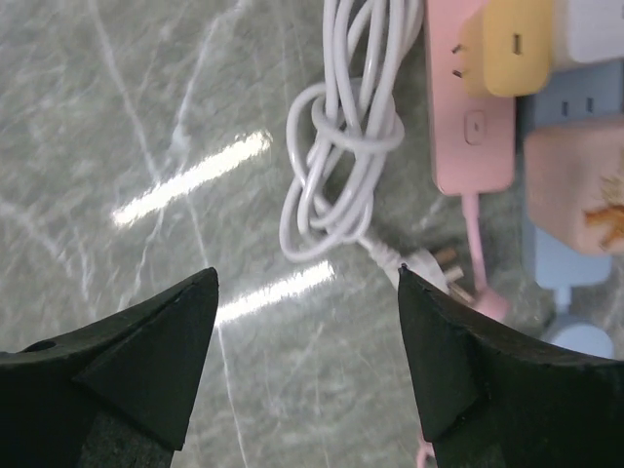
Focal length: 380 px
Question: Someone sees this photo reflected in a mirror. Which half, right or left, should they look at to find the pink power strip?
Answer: Left

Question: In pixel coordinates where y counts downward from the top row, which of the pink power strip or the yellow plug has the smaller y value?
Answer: The yellow plug

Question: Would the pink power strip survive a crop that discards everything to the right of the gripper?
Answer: No

